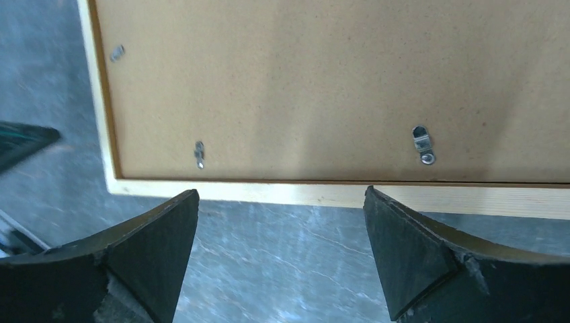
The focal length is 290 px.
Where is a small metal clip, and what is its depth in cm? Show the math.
Location: (422, 142)
Edges: (417, 126), (428, 164)
Size in the image = √((428 - 417)² + (164 - 126)²) = 40 px
True size ≈ 2.2 cm
Distance = focal length · true size / size in the image = 290 · 2.2 / 40 = 15.9 cm
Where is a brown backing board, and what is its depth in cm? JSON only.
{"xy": [298, 82], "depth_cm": 19.5}
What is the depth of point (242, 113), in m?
0.219
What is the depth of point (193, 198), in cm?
13.8
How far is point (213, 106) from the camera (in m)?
0.231
